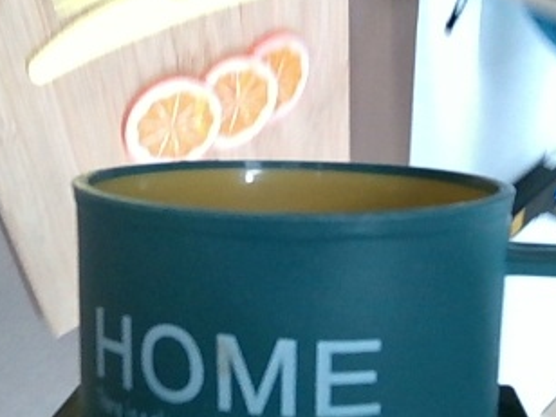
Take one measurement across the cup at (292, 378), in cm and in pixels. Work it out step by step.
True size ≈ 6.5 cm
Edges: (82, 378), (495, 378)
Size in the image = 495 - 82 = 413 px
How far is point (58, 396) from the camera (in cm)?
45.7
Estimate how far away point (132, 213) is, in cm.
9.2
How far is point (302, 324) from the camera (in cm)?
9.0
